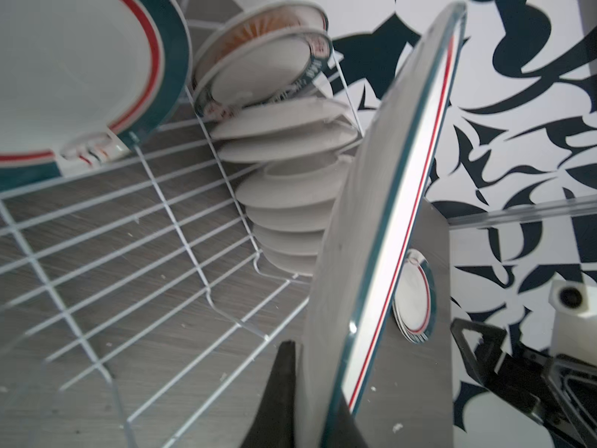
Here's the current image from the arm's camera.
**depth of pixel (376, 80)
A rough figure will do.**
53cm

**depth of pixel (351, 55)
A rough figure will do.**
49cm

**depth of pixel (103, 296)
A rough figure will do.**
25cm

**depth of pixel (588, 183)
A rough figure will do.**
64cm

